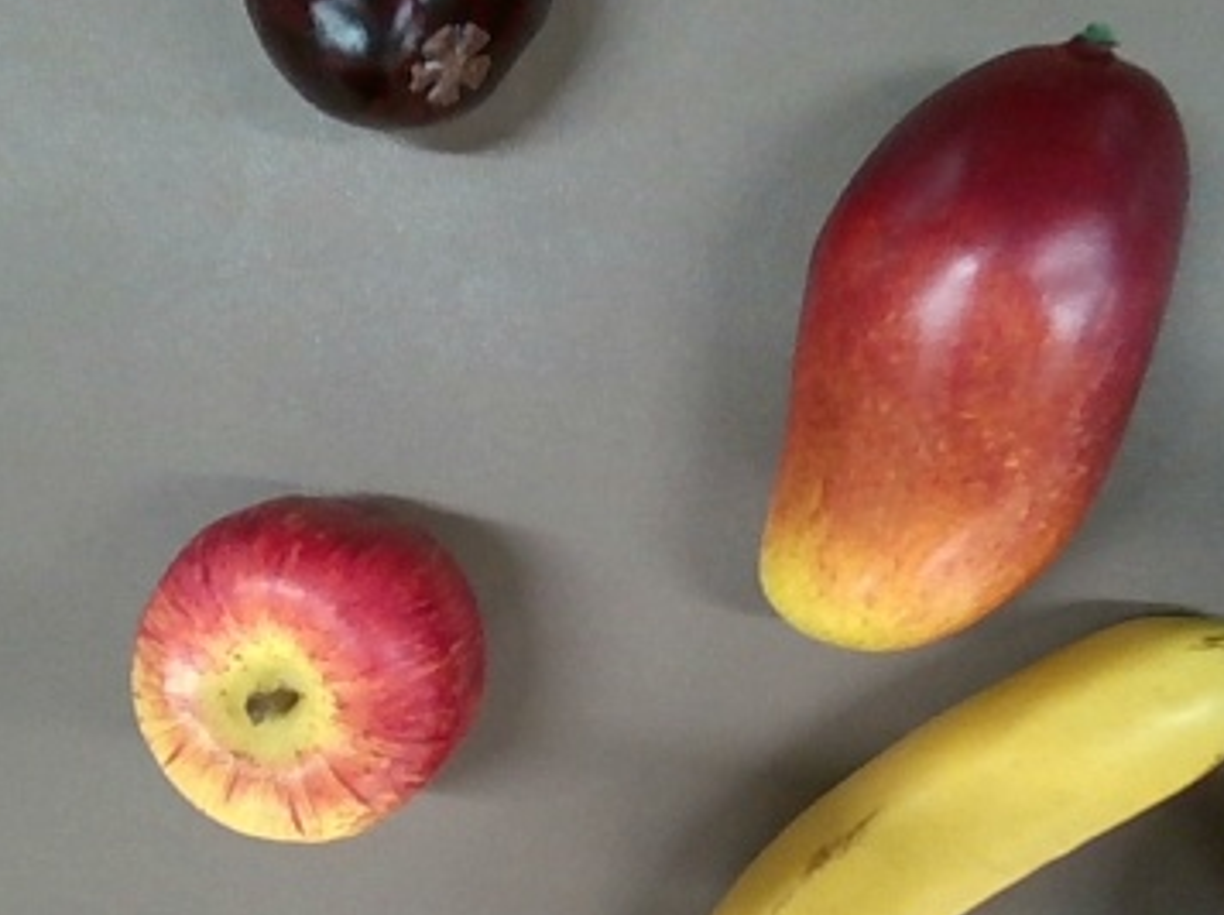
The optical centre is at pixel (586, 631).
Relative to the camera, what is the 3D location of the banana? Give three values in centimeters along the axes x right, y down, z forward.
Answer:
11.3, 1.5, 26.9
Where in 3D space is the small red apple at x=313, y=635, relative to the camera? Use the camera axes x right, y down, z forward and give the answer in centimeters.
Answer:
-5.3, 0.1, 26.0
